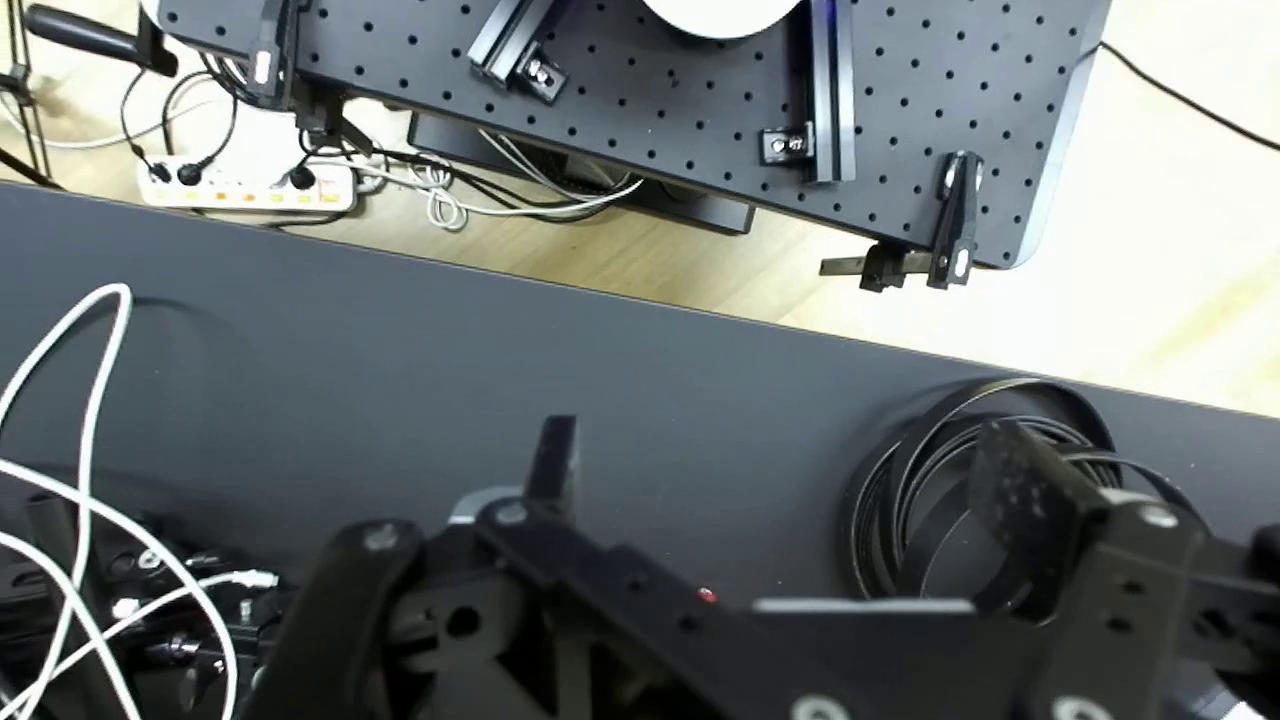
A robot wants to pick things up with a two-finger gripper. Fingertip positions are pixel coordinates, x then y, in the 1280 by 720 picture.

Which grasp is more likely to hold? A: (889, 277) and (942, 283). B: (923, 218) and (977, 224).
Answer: B

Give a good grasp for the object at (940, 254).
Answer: [[912, 217], [987, 221]]

